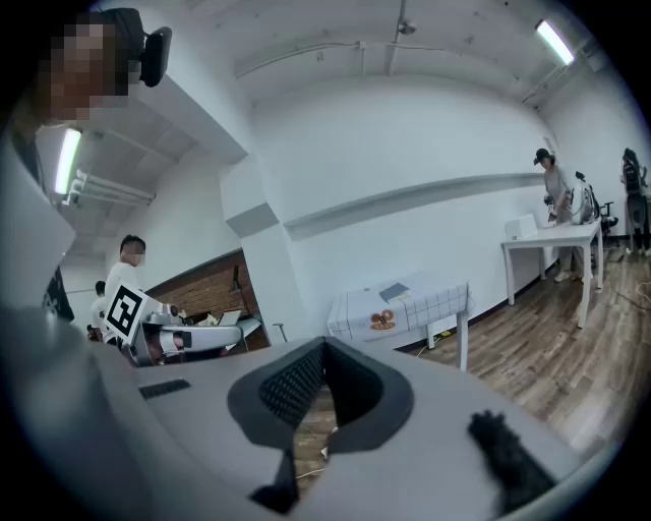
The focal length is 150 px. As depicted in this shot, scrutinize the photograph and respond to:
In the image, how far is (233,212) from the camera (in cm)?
104.6

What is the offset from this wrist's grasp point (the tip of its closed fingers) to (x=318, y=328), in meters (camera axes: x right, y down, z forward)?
(-0.072, 0.589, 1.257)

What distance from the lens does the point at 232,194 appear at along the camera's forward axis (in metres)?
1.05

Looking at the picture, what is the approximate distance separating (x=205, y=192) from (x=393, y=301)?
1.94m

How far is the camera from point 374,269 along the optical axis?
1286 mm

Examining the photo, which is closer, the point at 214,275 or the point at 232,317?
the point at 232,317

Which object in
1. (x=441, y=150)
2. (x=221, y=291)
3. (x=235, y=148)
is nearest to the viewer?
(x=235, y=148)

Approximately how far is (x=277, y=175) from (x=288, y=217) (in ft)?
1.31

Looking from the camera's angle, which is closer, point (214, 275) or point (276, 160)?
point (276, 160)

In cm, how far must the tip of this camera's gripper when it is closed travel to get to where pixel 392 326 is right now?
74.2

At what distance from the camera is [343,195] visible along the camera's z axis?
44.69 inches

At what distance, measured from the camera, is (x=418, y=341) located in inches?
50.78

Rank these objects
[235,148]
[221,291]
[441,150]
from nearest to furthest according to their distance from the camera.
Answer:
[235,148] < [441,150] < [221,291]

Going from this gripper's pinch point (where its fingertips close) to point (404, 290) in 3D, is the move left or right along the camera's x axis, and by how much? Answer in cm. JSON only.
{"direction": "right", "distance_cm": 44.4}

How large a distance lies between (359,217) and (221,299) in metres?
1.66

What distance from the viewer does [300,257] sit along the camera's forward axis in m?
1.35

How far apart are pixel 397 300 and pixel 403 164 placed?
1.09m

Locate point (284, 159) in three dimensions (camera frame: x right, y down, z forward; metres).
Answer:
(-0.375, -0.880, 1.171)

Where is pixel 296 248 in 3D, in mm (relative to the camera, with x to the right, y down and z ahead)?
(-275, -99, 1346)

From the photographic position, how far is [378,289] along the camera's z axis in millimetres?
1099

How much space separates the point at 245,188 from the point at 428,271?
1.68m

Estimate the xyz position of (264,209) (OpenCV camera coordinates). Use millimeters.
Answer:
(-459, -375, 1052)

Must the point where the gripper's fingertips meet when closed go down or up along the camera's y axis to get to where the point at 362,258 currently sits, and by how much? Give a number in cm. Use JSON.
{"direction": "up", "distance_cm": 6.1}

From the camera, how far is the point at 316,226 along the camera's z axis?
4.330 feet

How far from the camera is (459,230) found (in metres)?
1.18

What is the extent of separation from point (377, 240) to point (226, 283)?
1.57 meters

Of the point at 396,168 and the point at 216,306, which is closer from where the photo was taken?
the point at 396,168
